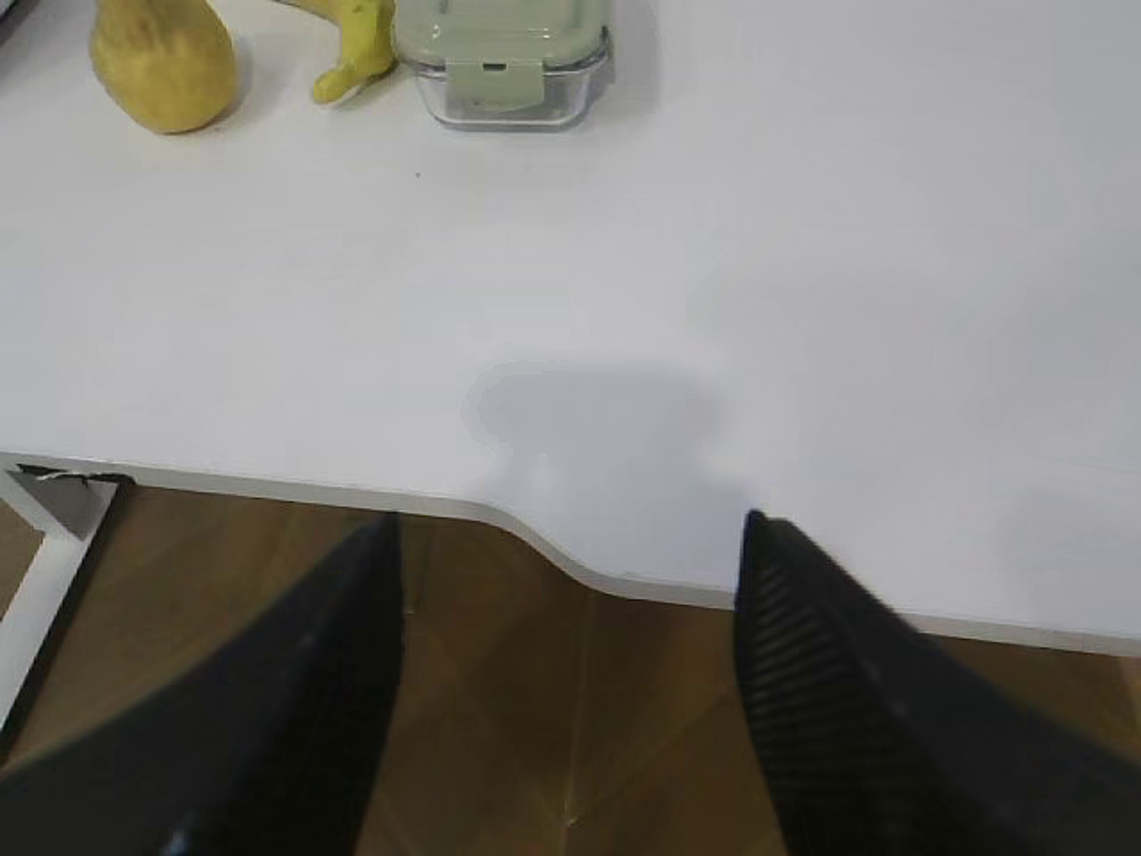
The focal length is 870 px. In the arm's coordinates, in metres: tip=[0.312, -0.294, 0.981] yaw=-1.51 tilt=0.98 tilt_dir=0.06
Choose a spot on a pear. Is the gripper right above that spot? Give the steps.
Pear: pixel (163, 61)
Spot straight below the gripper: (558, 792)
Offset right in the image ≈ -0.188 m
Offset up in the image ≈ 0.323 m
Image right, in the arm's axes = (cos(yaw), sin(yaw)) = (cos(-1.51), sin(-1.51)) = (0.061, -0.998)
Image up, in the arm's axes = (-sin(yaw), cos(yaw)) = (0.998, 0.061)
Move = offset right × image right + offset up × image up = -0.188 × (0.061, -0.998) + 0.323 × (0.998, 0.061) = (0.311, 0.207) m
Target = tip + move = (0.312, -0.294) + (0.311, 0.207) = (0.623, -0.087) m
Length of the move = √(0.311² + 0.207²) = 0.374 m
Lined up (within 0.02 m)? 0.374 ≥ 0.02, so no
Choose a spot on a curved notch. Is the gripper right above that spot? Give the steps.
Curved notch: pixel (555, 544)
Spot straight below the gripper: (558, 792)
Offset right in the image ≈ -0.001 m
Offset up in the image ≈ 0.088 m
Image right, in the arm's axes = (cos(yaw), sin(yaw)) = (cos(-1.51), sin(-1.51)) = (0.061, -0.998)
Image up, in the arm's axes = (-sin(yaw), cos(yaw)) = (0.998, 0.061)
Move = offset right × image right + offset up × image up = -0.001 × (0.061, -0.998) + 0.088 × (0.998, 0.061) = (0.088, 0.006) m
Target = tip + move = (0.312, -0.294) + (0.088, 0.006) = (0.400, -0.288) m
Length of the move = √(0.088² + 0.006²) = 0.088 m
Lined up (within 0.02 m)? 0.088 ≥ 0.02, so no
